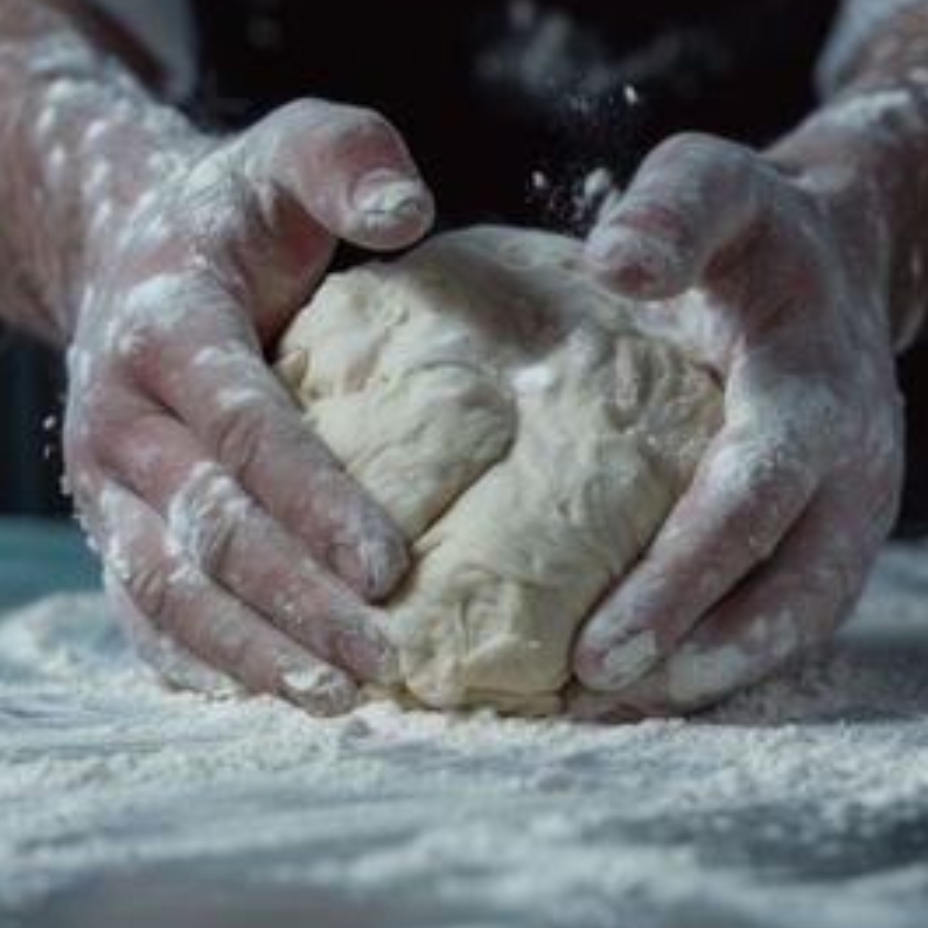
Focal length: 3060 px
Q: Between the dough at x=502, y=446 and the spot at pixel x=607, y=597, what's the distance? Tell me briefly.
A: 60 millimetres or so.
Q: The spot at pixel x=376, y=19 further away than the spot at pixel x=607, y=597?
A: Yes
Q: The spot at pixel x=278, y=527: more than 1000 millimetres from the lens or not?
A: No
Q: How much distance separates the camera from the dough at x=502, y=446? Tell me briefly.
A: 878 millimetres.
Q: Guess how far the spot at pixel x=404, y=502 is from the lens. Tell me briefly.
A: It's about 858 millimetres away.
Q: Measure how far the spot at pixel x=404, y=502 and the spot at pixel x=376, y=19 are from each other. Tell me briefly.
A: It comes to 418 millimetres.
